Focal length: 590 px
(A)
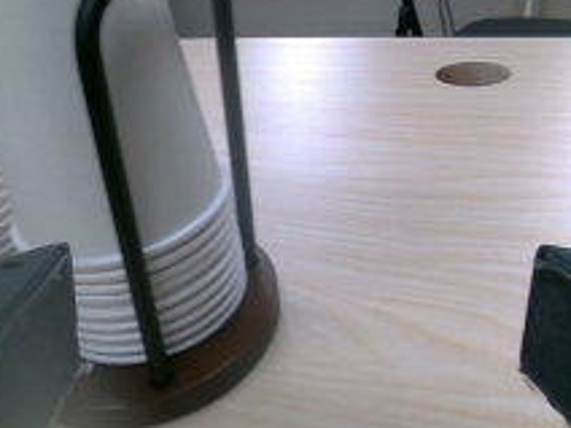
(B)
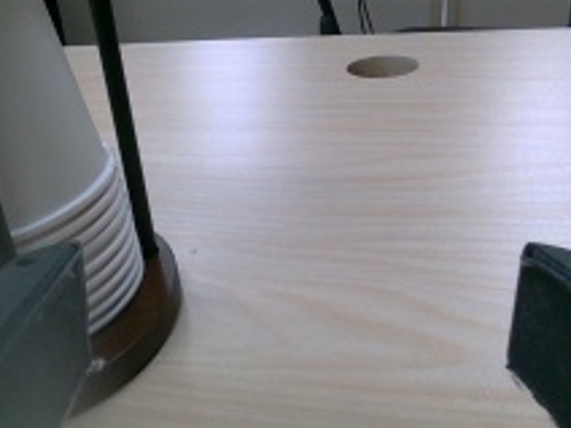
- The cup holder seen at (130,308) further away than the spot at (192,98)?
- No
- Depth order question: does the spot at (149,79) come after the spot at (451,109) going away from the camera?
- Yes
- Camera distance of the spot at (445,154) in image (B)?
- 29.1 cm
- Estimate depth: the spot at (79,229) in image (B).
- 16.6 cm
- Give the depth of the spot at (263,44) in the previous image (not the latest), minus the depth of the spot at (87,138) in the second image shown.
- 36.3 cm
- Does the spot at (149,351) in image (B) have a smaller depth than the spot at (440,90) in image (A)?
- Yes
